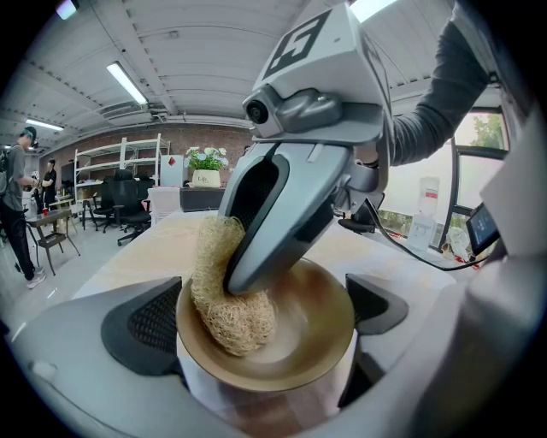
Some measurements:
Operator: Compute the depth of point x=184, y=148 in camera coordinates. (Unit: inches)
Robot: 107
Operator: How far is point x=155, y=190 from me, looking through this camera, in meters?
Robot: 1.15
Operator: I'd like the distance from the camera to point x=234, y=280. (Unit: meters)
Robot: 0.08
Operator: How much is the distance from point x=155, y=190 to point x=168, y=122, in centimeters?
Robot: 264
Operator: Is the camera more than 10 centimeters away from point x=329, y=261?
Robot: Yes
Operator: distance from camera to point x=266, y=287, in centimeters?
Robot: 9
